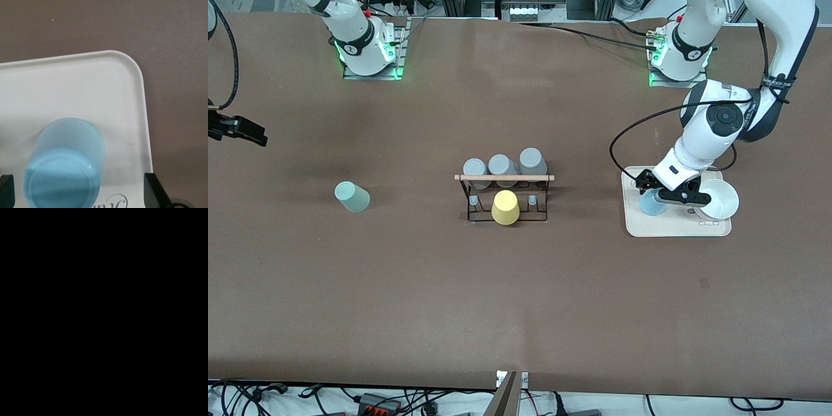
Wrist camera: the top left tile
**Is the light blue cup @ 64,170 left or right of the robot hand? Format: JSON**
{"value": "left"}

